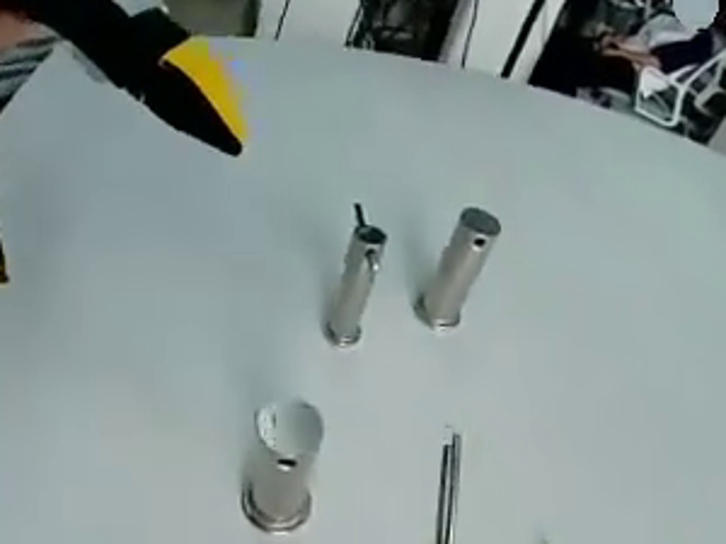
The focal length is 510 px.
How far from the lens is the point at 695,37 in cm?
183.0

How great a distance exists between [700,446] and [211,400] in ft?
0.887

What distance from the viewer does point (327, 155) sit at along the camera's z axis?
1.178ft

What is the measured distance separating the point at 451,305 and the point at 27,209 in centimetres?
25.4

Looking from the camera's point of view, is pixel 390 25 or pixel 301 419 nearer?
pixel 301 419

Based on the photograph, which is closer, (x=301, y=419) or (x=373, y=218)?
(x=301, y=419)

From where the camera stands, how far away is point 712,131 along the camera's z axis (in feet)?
8.994

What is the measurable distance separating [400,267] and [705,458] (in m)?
0.215

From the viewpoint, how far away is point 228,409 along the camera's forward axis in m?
0.204

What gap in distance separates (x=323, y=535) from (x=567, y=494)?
115 millimetres

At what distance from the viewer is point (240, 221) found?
29.0cm

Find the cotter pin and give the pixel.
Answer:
[446, 492]

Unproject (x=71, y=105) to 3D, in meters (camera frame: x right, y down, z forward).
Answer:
(-0.234, -0.141, 0.351)

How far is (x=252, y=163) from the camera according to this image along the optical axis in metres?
0.332

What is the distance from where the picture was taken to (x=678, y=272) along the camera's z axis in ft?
1.224

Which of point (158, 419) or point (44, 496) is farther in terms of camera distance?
point (158, 419)

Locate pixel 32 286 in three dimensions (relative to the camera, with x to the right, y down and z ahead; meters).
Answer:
(-0.169, 0.001, 0.224)

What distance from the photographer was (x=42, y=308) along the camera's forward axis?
8.53 inches
